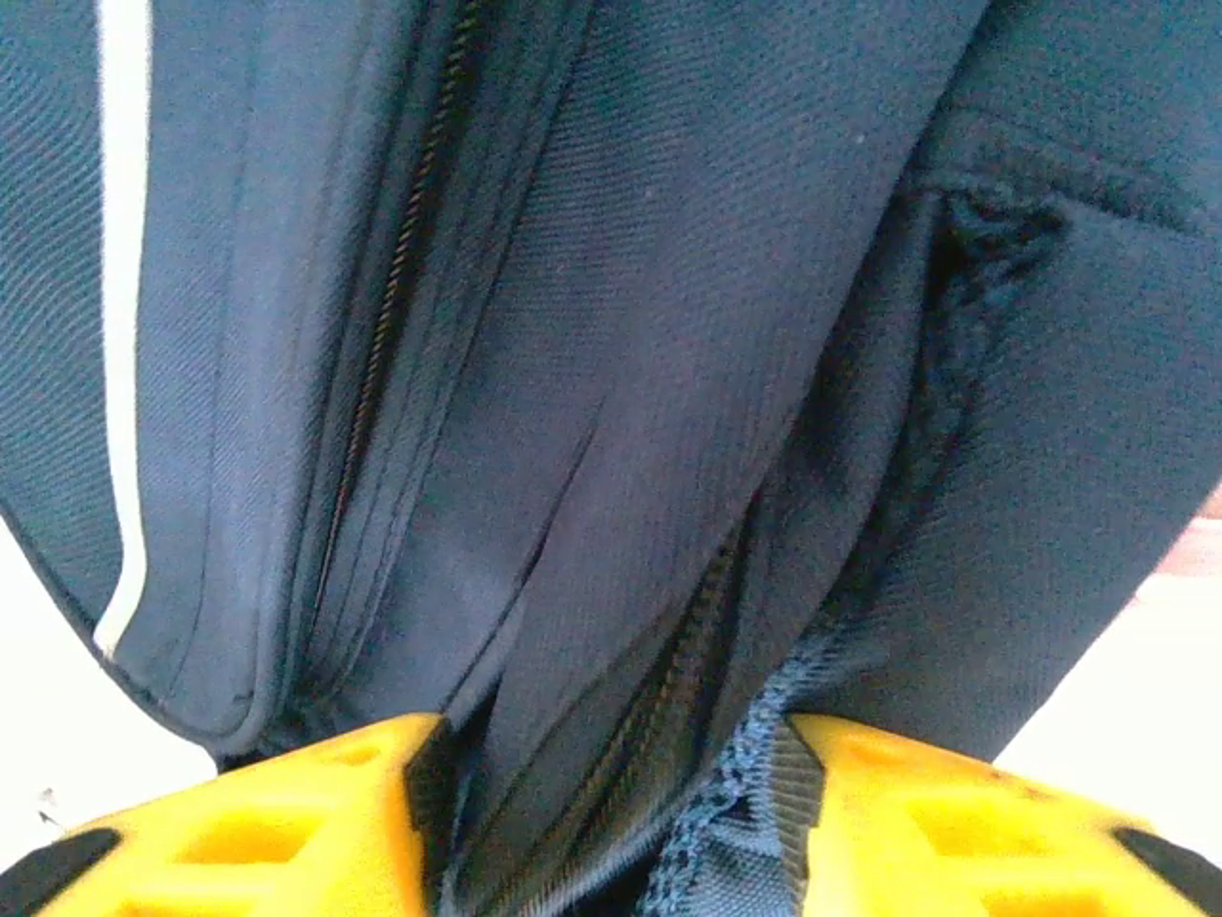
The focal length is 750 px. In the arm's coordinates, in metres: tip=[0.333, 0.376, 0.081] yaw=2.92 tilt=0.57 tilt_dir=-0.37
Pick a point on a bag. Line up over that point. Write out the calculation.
Bag: pixel (579, 377)
Where the gripper would land: (616, 750)
Gap right in the image ≈ -0.010 m
Gap up in the image ≈ 0.045 m
Image right, in the arm's axes = (cos(yaw), sin(yaw)) = (cos(2.92), sin(2.92)) = (-0.976, 0.220)
Image up, in the arm's axes = (-sin(yaw), cos(yaw)) = (-0.220, -0.976)
Move = gap right * image right + gap up * image up = -0.010 * (-0.976, 0.220) + 0.045 * (-0.220, -0.976) = (0.000, -0.046) m
Goal = tip + move = (0.333, 0.376) + (0.000, -0.046) = (0.333, 0.330) m
Distance to move = sqrt(0.000^2 + (-0.046)^2) = 0.046 m
Lined up before moving (within 0.02 m)? 0.046 >= 0.02, so no
